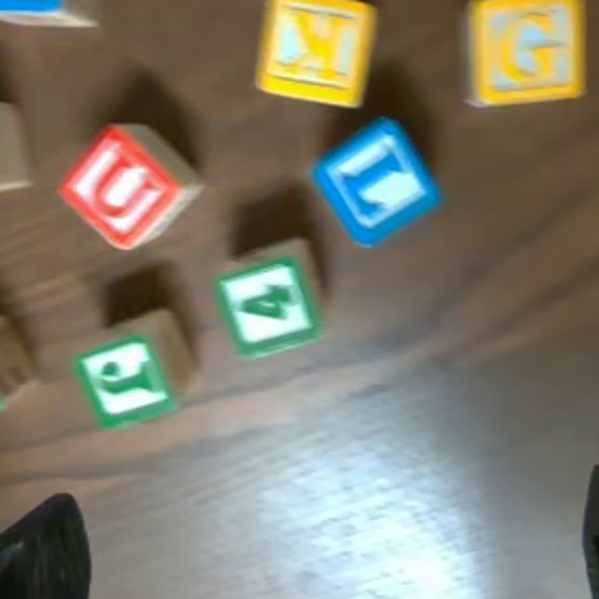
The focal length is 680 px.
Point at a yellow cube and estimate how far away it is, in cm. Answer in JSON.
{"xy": [319, 25], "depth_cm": 20.2}
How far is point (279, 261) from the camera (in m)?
0.221
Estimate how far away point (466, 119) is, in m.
0.234
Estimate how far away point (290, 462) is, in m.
0.271
